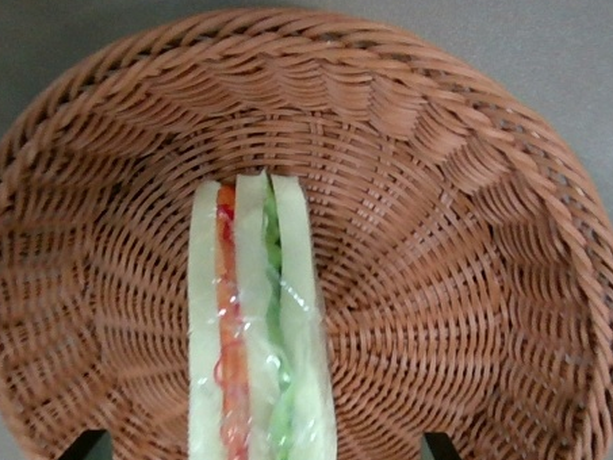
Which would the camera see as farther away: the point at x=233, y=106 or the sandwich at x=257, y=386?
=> the point at x=233, y=106
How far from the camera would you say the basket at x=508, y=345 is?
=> 9.8 inches
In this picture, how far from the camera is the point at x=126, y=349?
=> 11.1 inches
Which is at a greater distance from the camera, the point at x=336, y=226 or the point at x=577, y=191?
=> the point at x=336, y=226
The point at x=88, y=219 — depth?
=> 10.2 inches
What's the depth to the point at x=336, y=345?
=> 10.3 inches
